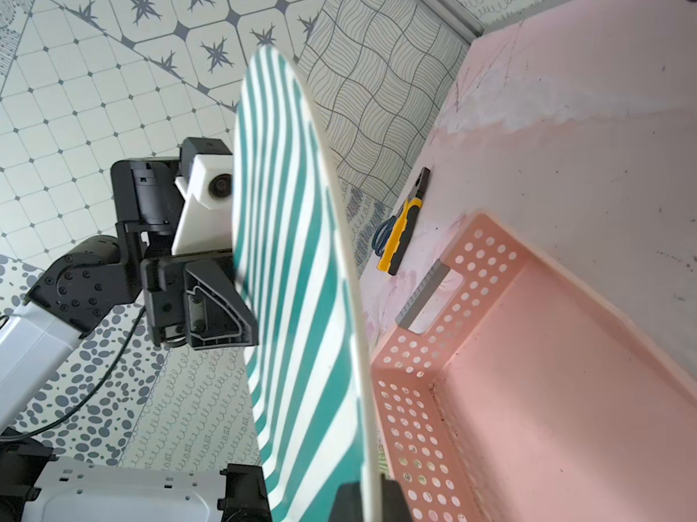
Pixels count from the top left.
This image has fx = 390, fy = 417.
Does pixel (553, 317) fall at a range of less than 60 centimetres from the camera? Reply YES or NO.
YES.
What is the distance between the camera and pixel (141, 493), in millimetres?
436 millimetres.
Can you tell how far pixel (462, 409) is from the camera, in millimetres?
The camera is 391 millimetres from pixel (462, 409).
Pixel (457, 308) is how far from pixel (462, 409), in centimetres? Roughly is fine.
Just about 10 centimetres.
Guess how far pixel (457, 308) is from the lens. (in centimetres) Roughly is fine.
About 40 centimetres.
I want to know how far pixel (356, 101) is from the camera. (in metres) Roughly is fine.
The camera is 0.72 metres from pixel (356, 101).
